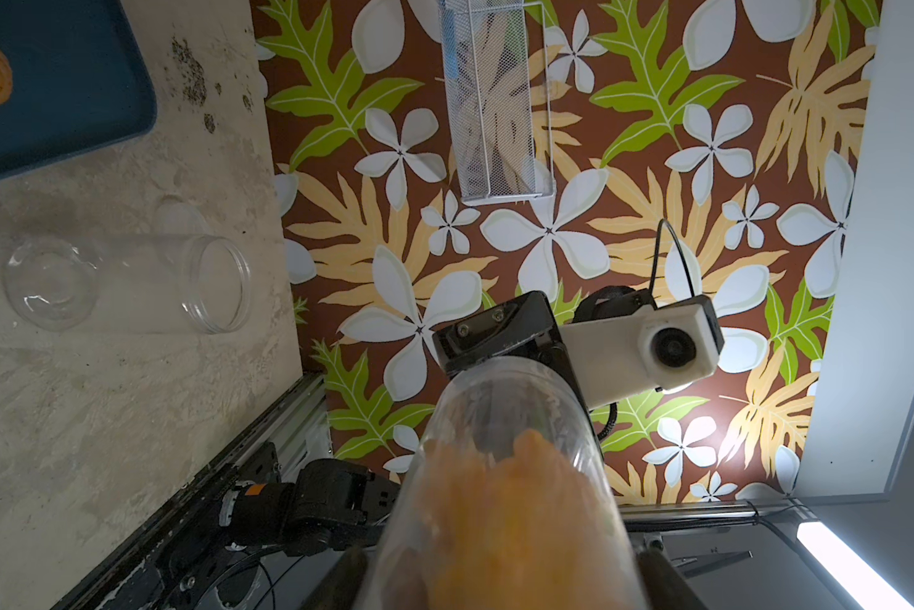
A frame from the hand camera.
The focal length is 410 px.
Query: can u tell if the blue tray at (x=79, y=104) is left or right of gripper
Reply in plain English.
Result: To grasp the blue tray at (x=79, y=104), the jaws have to slide left.
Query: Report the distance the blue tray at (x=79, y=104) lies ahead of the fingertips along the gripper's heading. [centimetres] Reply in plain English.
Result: The blue tray at (x=79, y=104) lies ahead of the gripper tips, along the gripper axis, by 28.1 cm.
